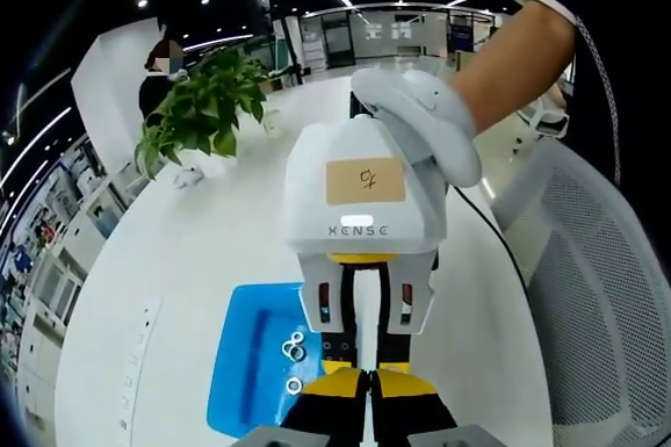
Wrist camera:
As far as I can tell, the tan sticker is 7.6 cm from the camera.
The range from the camera to the potted green plant is 36.0 cm.
Going straight from the potted green plant at column 197, row 113 to the blue container at column 250, row 397 covers 53.7 cm.
In real life, the tan sticker is about 2.5 cm long.
